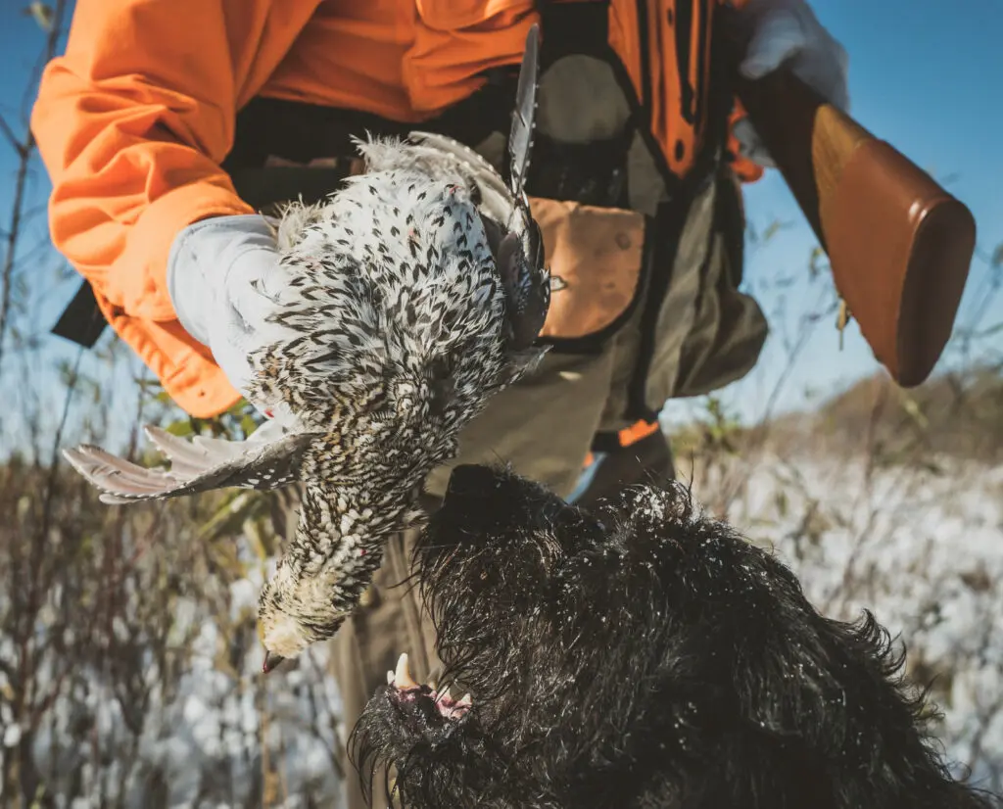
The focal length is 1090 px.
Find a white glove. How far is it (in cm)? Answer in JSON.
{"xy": [227, 289], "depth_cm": 66.2}
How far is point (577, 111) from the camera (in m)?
0.904
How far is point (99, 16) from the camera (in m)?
0.727
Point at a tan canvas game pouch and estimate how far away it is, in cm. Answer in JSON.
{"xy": [589, 265], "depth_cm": 91.8}
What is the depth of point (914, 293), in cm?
90.3
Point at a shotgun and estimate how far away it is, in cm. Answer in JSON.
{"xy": [871, 221], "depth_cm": 94.7}
